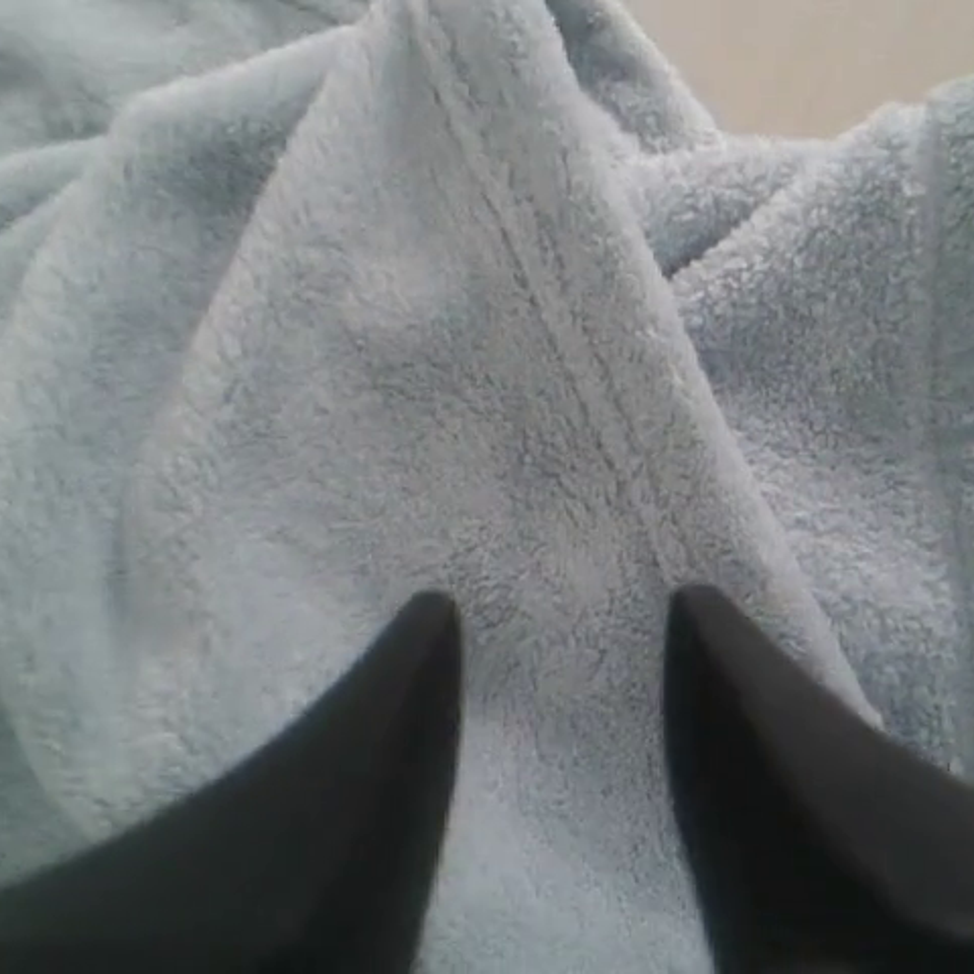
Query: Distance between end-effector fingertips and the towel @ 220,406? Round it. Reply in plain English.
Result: The towel @ 220,406 sits 12cm from the gripper's fingertips.
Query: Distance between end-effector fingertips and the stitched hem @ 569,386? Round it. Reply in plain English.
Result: The stitched hem @ 569,386 sits 10cm from the gripper's fingertips.
